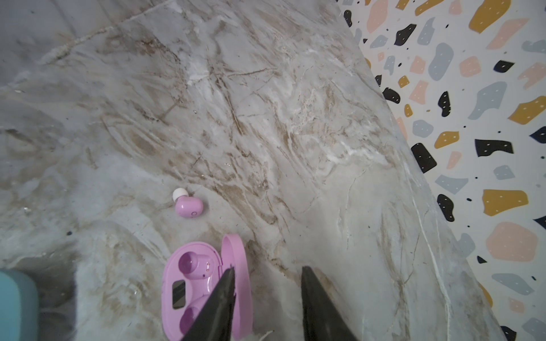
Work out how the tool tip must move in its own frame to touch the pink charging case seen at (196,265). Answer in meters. 0.052 to the left, 0.037 down and 0.036 forward
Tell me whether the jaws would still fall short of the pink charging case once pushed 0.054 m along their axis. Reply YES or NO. NO
